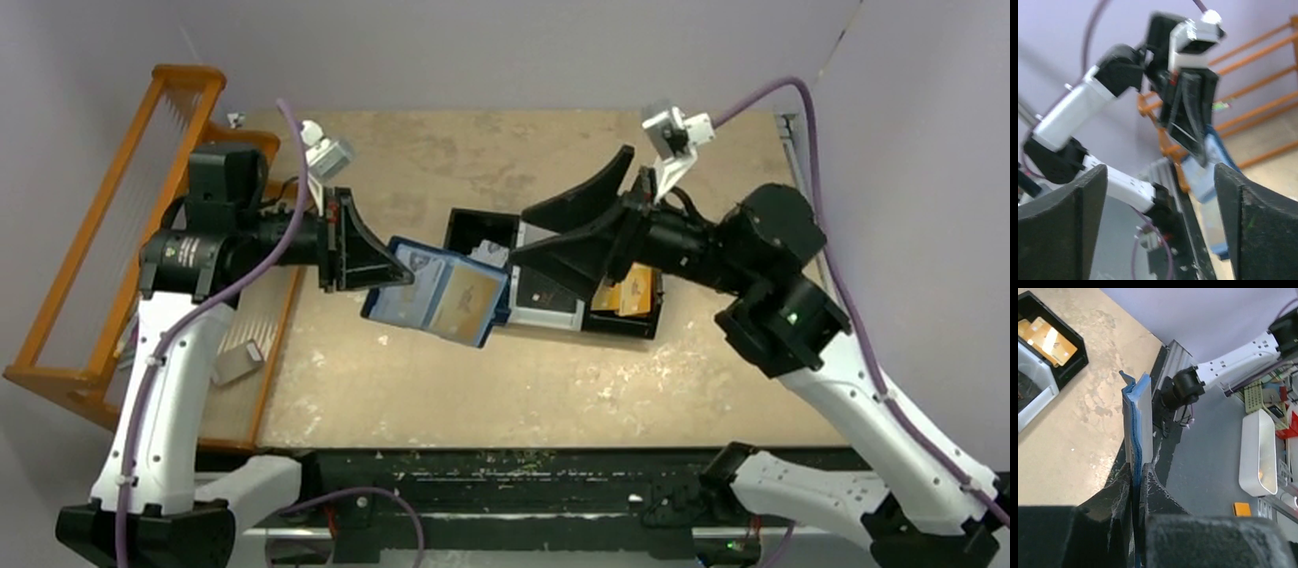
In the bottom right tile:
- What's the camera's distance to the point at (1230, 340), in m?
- 0.809 m.
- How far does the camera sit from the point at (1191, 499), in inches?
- 24.4 in.
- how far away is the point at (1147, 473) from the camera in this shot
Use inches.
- 4.7 in.
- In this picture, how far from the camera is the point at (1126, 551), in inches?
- 3.1 in.
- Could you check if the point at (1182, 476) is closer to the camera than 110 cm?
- Yes.
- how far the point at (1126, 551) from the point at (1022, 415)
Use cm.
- 40.3 cm.
